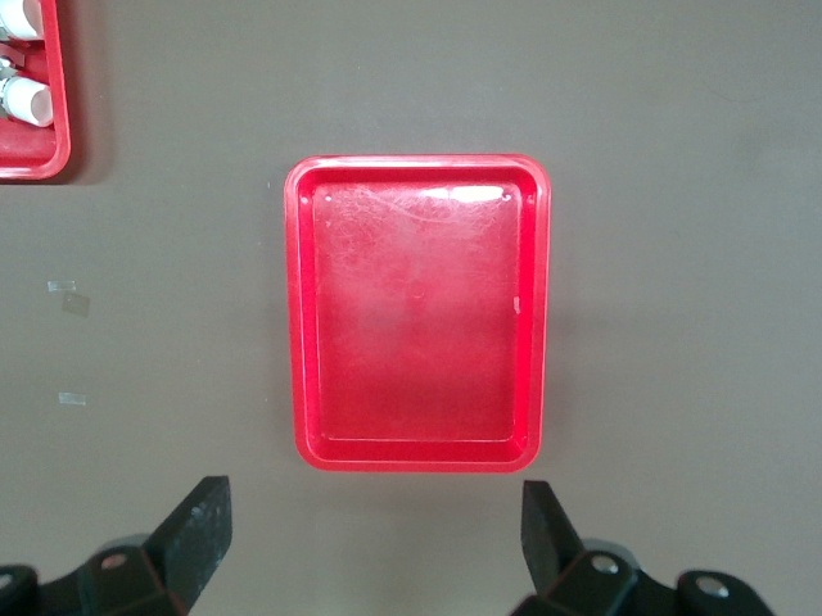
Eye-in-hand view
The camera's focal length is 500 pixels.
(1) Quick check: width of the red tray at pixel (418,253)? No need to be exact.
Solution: 0.26 m
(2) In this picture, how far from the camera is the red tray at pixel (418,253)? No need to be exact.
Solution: 0.53 m
